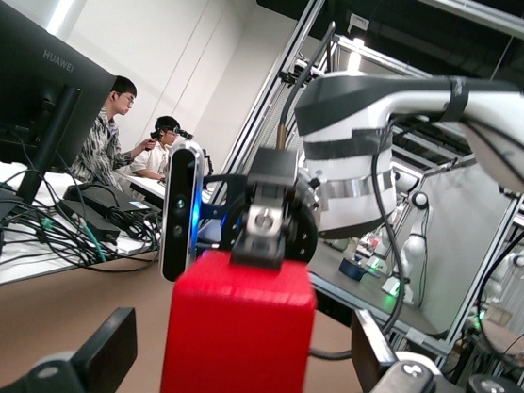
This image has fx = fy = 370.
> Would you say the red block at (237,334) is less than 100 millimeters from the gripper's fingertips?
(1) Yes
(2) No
1
